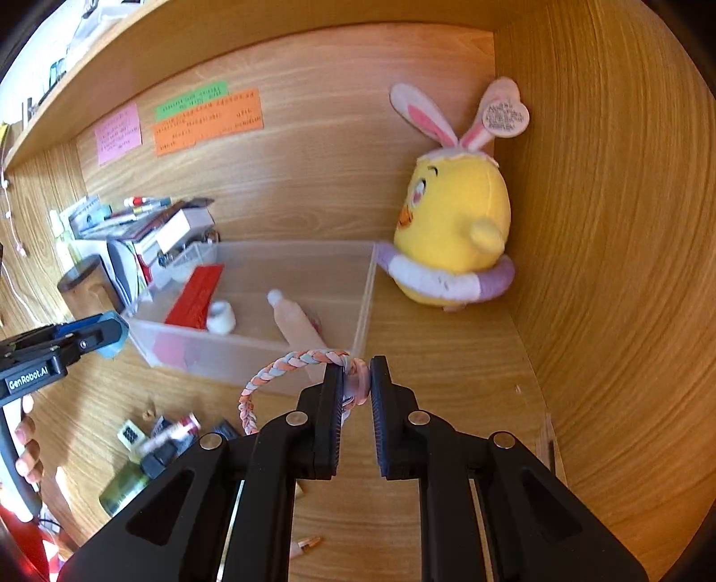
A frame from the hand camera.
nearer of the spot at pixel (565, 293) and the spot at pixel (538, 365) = The spot at pixel (565, 293).
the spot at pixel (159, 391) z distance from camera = 0.23 meters.
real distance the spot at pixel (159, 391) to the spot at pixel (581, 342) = 0.40 meters.
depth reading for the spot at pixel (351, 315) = 0.32 meters.
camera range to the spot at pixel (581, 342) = 0.16 meters.
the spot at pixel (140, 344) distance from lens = 0.24 meters.
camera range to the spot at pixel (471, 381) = 0.23 meters.
